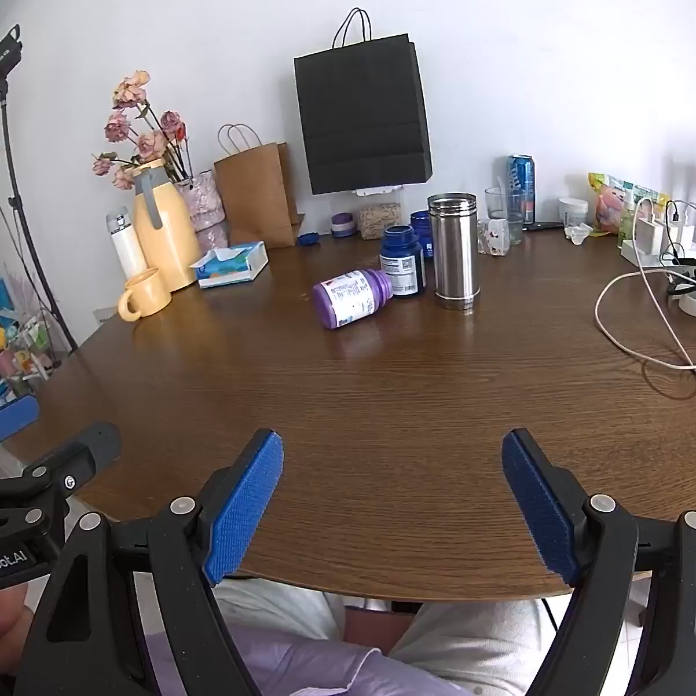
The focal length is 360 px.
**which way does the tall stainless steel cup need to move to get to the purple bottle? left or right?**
left

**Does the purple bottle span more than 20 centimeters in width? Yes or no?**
No

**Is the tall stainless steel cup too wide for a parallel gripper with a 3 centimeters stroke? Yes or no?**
Yes

